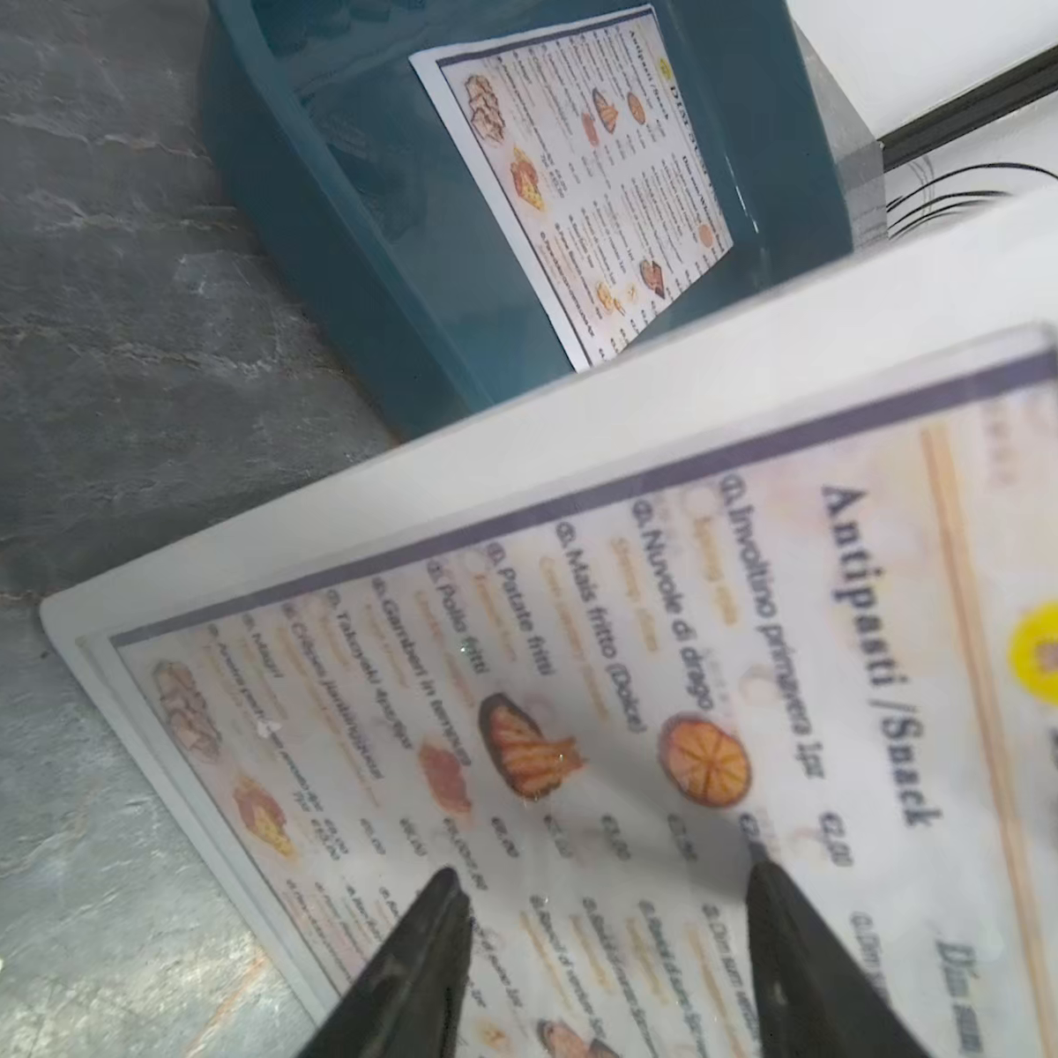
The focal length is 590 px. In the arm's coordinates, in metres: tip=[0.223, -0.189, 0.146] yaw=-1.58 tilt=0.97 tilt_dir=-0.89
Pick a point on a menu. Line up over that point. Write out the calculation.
Menu: pixel (561, 108)
Going straight down, the gripper lands at: (529, 838)
Error right in the image ≈ 0.120 m
Error up in the image ≈ 0.269 m
Image right, in the arm's axes = (cos(yaw), sin(yaw)) = (cos(-1.58), sin(-1.58)) = (-0.009, -1.000)
Image up, in the arm's axes = (-sin(yaw), cos(yaw)) = (1.000, -0.009)
Move = error right × image right + error up × image up = 0.120 × (-0.009, -1.000) + 0.269 × (1.000, -0.009) = (0.268, -0.122) m
Target = tip + move = (0.223, -0.189) + (0.268, -0.122) = (0.491, -0.311) m
Length of the move = √(0.268² + (-0.122)²) = 0.294 m
Lined up already (within 0.02 m)? 0.294 ≥ 0.02, so no
